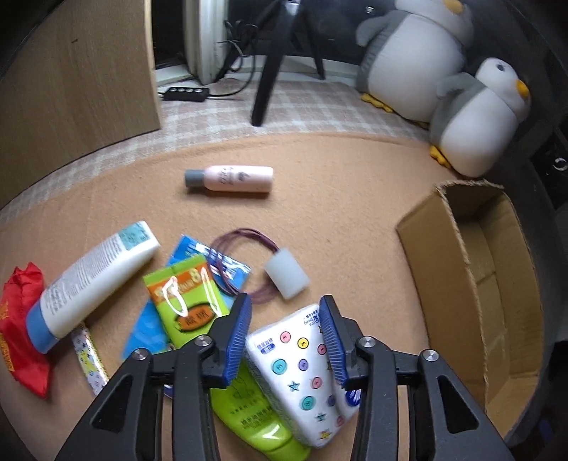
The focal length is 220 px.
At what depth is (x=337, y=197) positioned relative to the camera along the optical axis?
18.9 centimetres

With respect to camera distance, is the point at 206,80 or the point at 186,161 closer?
the point at 186,161

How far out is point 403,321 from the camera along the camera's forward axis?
15.2cm

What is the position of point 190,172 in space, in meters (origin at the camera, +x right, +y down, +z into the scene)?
(-0.077, -0.056, 0.159)

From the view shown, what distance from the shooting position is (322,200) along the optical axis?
18.5cm

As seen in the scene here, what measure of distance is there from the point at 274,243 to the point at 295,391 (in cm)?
10.2

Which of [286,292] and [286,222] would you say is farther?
[286,222]

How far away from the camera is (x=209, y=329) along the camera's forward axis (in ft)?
0.28

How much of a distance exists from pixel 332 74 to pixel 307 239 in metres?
0.33

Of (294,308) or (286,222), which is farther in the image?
(286,222)

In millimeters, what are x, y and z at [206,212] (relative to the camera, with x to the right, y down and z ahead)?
(-63, -23, 165)

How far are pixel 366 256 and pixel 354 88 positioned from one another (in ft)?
1.01

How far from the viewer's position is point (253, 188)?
0.17m

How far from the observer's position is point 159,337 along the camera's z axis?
117mm

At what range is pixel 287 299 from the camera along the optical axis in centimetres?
14.8

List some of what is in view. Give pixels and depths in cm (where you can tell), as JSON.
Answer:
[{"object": "white tissue pack", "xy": [298, 372], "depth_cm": 9.4}, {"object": "power strip", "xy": [185, 94], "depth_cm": 22.2}, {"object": "green tube", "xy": [251, 409], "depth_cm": 10.0}, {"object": "blue cap", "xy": [96, 277]}, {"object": "red pouch", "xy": [21, 319]}, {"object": "white plug", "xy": [286, 277], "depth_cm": 14.1}]

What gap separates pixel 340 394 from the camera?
9.3 centimetres

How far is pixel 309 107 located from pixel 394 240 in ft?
0.65
